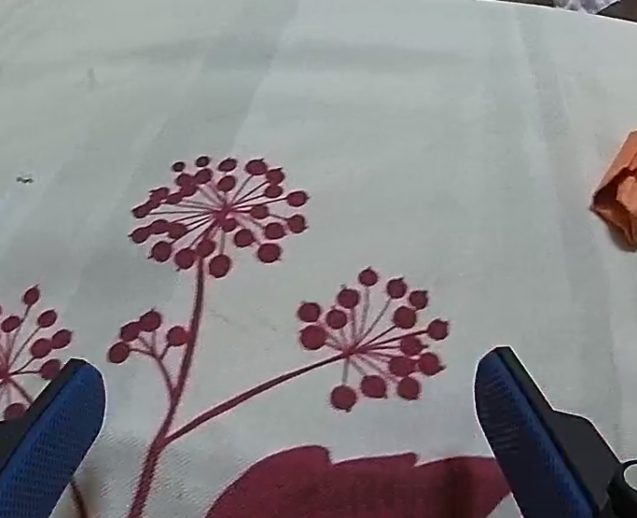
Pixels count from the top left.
Question: For this image, determine the depth of the surface at (445, 410). (in mm)
Answer: 139 mm.

Question: What depth does the camera see the surface at (250, 244) at in mm?
Answer: 176 mm.

Question: From the camera's point of view, which is nearer: the surface at (369, 101) or the surface at (241, 507)?
Answer: The surface at (241, 507).

Question: How much distance separates the camera from the surface at (491, 10) in mm?
Answer: 273 mm.

Question: I'm trying to tell which is farther from the camera, the surface at (239, 197) or the surface at (420, 440).
Answer: The surface at (239, 197).

